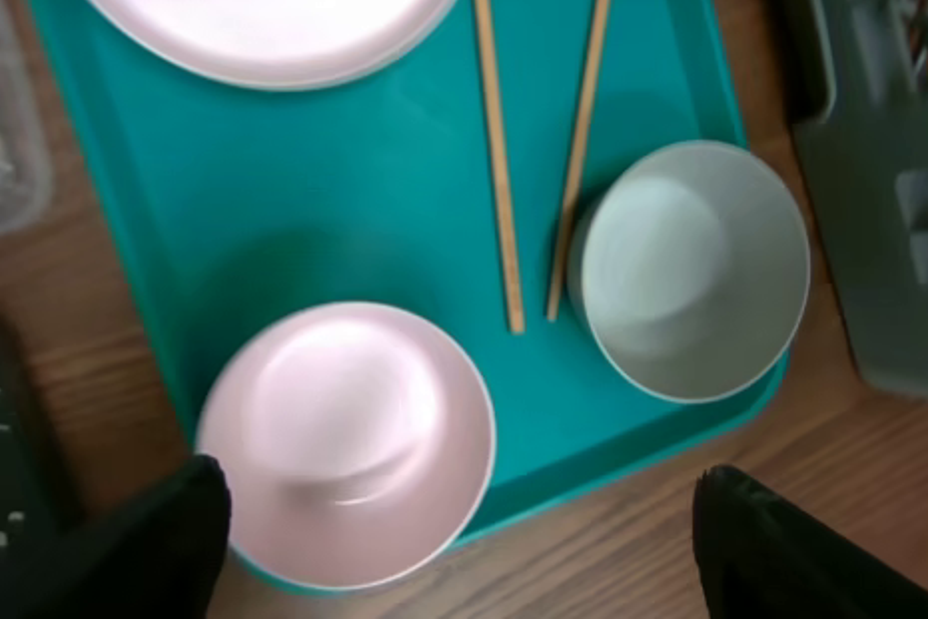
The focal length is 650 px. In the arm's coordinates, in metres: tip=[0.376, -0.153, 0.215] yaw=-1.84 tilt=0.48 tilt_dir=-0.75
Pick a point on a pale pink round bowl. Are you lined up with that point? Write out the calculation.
Pale pink round bowl: at (346, 430)
Spot straight below the gripper: (357, 325)
Gap right in the picture ≈ -0.003 m
Gap up in the picture ≈ -0.053 m
Picture right, in the arm's axes = (cos(yaw), sin(yaw)) = (cos(-1.84), sin(-1.84)) = (-0.266, -0.964)
Picture up, in the arm's axes = (-sin(yaw), cos(yaw)) = (0.964, -0.266)
Move = gap right × picture right + gap up × picture up = -0.003 × (-0.266, -0.964) + (-0.053) × (0.964, -0.266) = (-0.050, 0.017) m
New position = tip + move = (0.376, -0.153) + (-0.050, 0.017) = (0.326, -0.136) m
Length of the move = √((-0.050)² + 0.017²) = 0.053 m
Lined up (within 0.02 m)? 0.053 ≥ 0.02, so no
